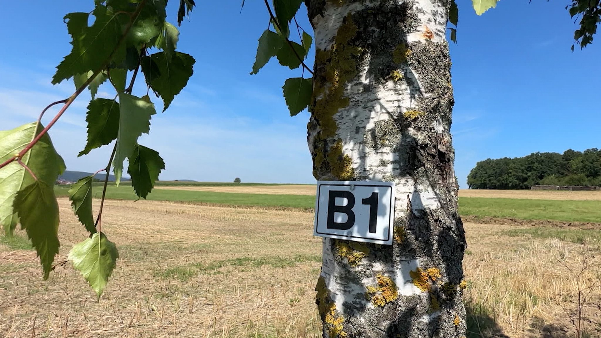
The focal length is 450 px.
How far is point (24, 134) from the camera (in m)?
0.239
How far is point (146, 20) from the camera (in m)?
0.310
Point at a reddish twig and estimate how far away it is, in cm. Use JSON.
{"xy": [104, 190], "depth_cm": 31.7}
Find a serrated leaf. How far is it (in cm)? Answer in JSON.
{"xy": [40, 220], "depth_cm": 22.9}
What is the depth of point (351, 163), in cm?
40.1
